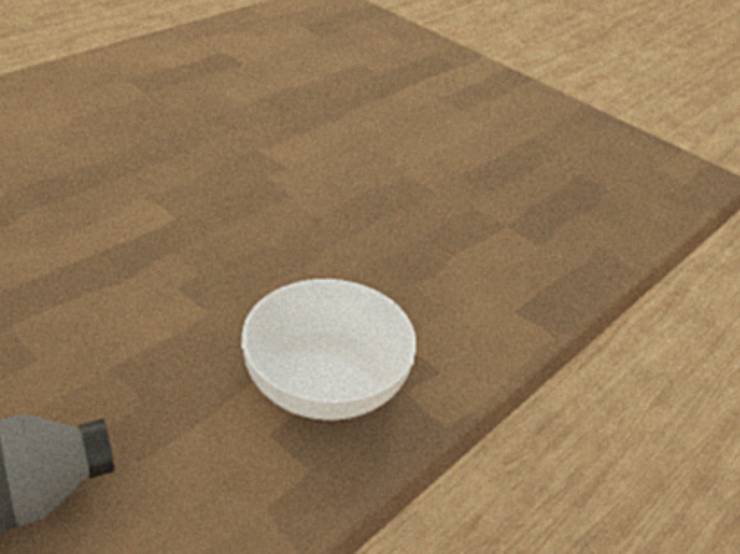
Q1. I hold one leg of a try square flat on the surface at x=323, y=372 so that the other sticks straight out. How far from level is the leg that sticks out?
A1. 90 degrees.

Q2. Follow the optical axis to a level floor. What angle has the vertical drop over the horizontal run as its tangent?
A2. 40 degrees.

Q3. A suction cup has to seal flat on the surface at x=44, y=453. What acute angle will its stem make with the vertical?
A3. 41 degrees.

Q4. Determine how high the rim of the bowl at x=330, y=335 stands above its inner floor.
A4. 3.2 cm.

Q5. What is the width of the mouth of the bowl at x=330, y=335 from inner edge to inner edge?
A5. 10.7 cm.

